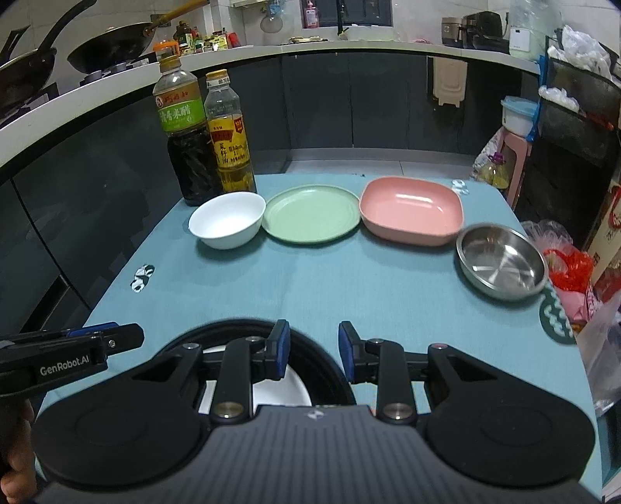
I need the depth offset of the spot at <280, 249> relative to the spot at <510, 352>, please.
5.8in.
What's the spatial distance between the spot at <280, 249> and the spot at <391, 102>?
59.8in.
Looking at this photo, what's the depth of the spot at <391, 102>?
58.4in.
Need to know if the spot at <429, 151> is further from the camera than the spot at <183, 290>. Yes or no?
Yes.
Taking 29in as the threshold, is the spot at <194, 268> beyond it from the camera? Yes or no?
No.
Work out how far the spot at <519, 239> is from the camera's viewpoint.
12.3in.
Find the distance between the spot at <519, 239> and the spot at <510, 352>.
6.6in.
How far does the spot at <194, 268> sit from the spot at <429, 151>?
67.6in.
